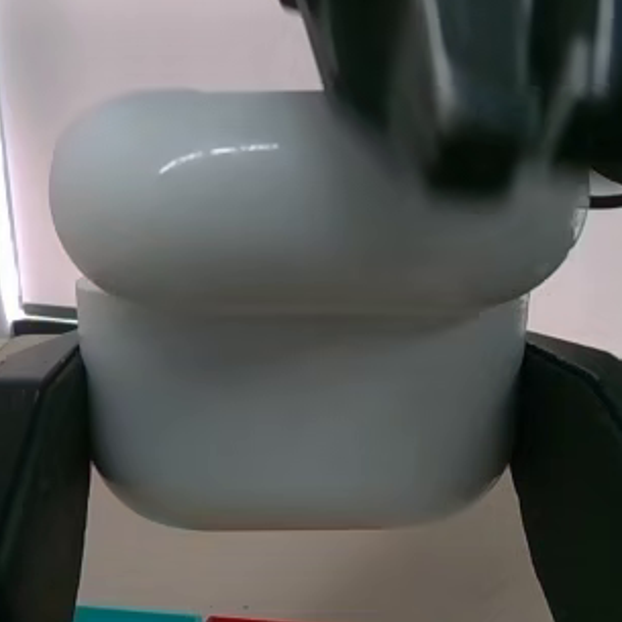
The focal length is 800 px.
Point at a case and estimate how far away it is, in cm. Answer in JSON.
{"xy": [300, 335], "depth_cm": 8.2}
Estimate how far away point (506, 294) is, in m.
0.078
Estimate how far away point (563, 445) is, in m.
0.080
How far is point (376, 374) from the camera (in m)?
0.083
